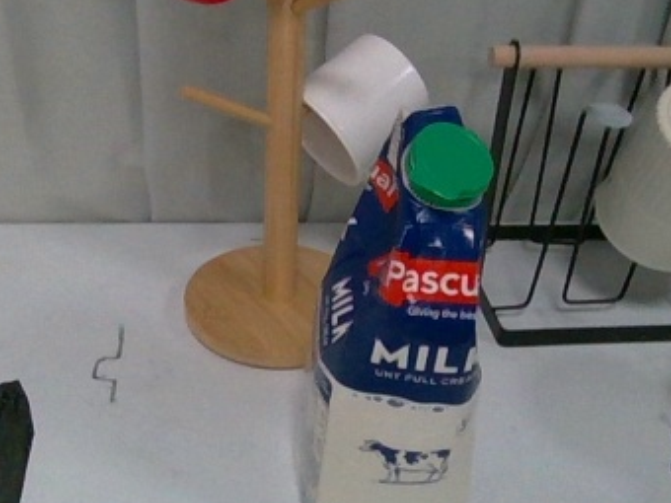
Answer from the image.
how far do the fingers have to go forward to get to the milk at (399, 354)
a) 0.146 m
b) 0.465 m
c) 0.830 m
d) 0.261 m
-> a
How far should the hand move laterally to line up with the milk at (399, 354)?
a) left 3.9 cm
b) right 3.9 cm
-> b
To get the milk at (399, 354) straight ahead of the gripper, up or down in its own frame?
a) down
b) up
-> a
